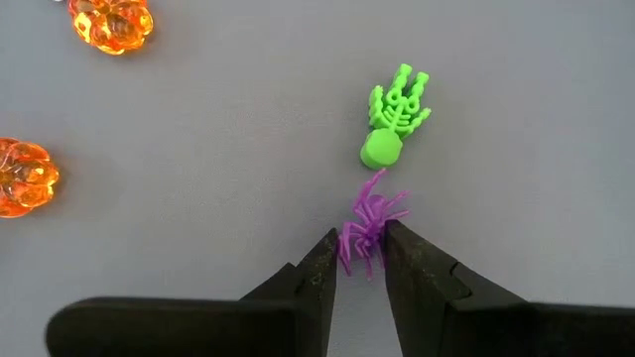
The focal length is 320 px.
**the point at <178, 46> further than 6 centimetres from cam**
Yes

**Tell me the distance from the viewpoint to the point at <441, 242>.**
I'd estimate 10.9 centimetres.

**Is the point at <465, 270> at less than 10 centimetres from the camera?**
Yes

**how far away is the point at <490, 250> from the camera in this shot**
The point at <490, 250> sits about 11.0 centimetres away.

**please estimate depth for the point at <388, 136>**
Roughly 9.9 centimetres from the viewpoint.

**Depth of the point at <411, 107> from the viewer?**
10.3 centimetres or so.

